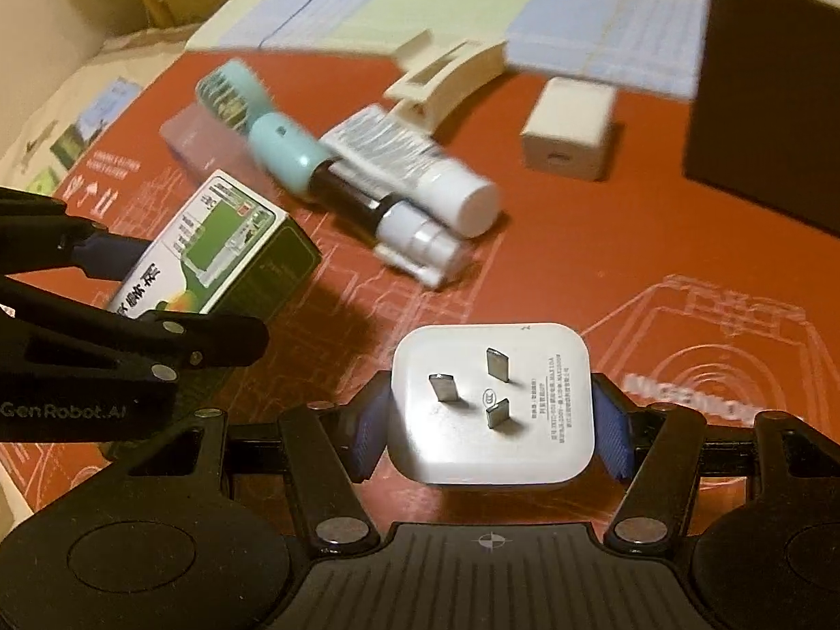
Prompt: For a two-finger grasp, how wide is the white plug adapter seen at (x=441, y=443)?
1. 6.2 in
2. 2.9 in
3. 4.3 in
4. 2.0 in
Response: 4. 2.0 in

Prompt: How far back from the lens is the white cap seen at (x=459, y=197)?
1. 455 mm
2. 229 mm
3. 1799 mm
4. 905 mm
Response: 2. 229 mm

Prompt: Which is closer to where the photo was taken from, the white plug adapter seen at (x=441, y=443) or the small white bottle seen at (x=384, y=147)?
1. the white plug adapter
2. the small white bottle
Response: 1. the white plug adapter

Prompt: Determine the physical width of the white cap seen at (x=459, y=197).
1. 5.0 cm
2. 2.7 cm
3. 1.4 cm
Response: 2. 2.7 cm

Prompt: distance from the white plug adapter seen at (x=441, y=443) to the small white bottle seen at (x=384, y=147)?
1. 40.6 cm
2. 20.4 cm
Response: 2. 20.4 cm

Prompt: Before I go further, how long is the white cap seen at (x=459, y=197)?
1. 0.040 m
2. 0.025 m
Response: 1. 0.040 m

